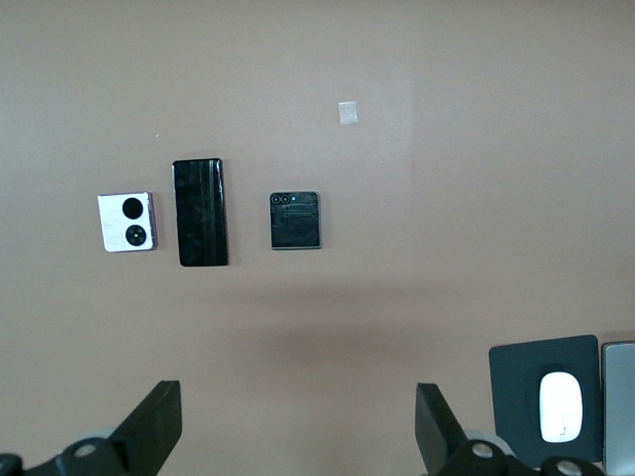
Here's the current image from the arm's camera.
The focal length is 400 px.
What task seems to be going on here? Handling phones on a table
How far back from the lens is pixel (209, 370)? approx. 62 cm
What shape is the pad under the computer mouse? Rectangular with rounded corners
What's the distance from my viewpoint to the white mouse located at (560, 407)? approx. 58 cm
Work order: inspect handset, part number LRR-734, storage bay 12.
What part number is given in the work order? LRR-734
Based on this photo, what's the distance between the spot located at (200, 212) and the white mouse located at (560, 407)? approx. 60 cm
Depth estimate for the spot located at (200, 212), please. approx. 59 cm
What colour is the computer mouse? The computer mouse is white.
